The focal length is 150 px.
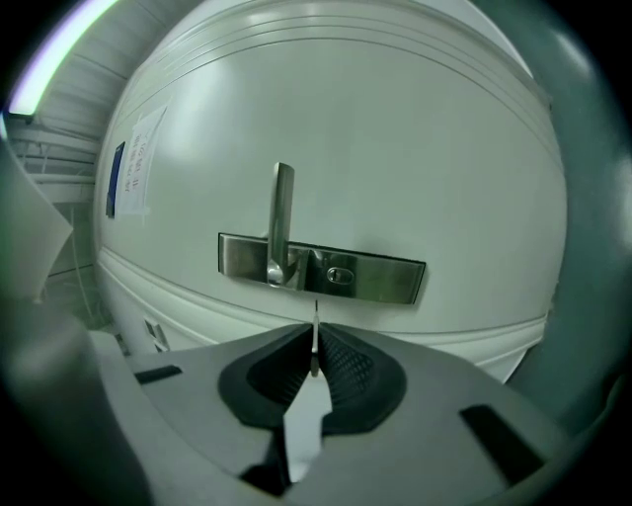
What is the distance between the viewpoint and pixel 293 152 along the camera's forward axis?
18.8cm

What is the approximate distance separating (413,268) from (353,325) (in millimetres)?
130

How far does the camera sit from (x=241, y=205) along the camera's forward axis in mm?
209

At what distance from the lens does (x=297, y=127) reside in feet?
0.593

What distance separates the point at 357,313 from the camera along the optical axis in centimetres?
22.2

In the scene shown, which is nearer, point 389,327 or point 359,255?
point 359,255

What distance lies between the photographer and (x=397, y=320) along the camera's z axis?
0.717 feet

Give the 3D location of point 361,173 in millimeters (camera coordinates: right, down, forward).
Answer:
(61, -108, 185)

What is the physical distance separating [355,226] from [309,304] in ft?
0.448

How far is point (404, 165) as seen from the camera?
0.176 meters

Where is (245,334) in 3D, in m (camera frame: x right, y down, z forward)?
(-0.131, 0.150, 0.239)

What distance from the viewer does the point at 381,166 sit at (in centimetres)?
18.0

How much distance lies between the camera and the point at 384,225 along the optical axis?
19.4cm

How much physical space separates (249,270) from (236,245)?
0.140 feet

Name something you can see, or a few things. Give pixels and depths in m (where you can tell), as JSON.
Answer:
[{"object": "lock plate", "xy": [376, 278], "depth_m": 0.201}, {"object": "thin key", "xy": [315, 338]}]

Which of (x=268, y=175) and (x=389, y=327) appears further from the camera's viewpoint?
(x=389, y=327)

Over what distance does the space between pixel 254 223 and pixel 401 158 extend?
9.22 inches
